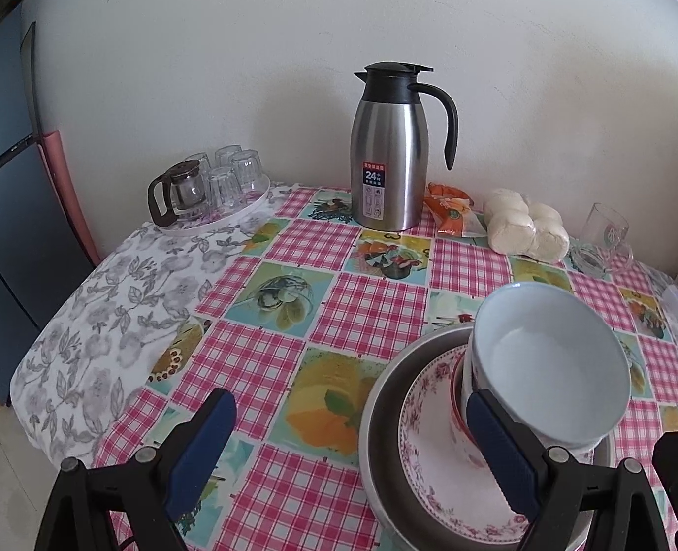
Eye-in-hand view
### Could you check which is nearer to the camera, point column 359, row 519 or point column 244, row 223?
point column 359, row 519

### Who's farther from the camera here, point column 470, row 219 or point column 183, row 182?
point column 183, row 182

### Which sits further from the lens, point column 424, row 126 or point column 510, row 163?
point column 510, row 163

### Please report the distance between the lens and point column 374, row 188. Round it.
46 cm

